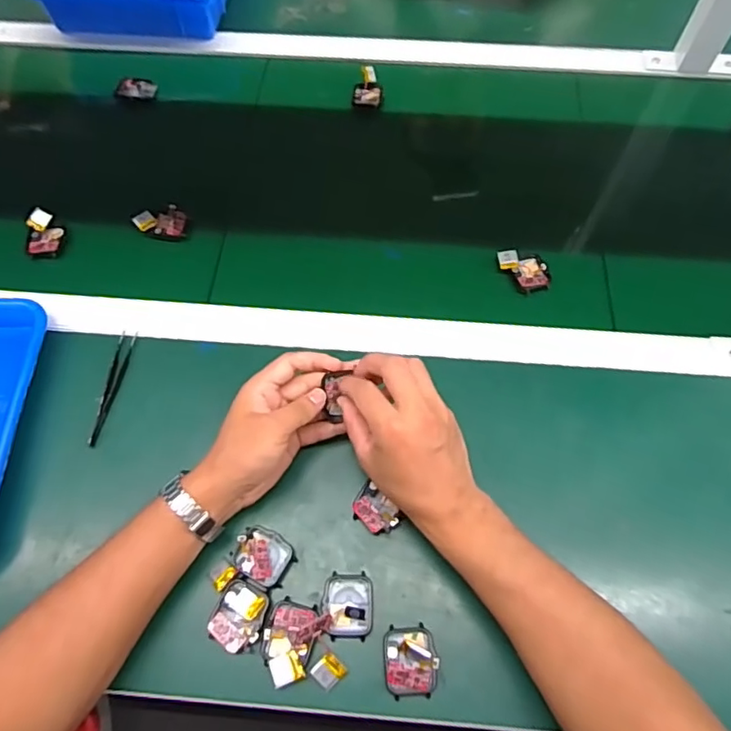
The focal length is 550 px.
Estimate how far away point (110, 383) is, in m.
0.51
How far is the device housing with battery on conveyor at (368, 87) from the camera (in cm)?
70.0
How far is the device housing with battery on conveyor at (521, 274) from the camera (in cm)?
57.5
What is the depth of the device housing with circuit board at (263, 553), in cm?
44.8
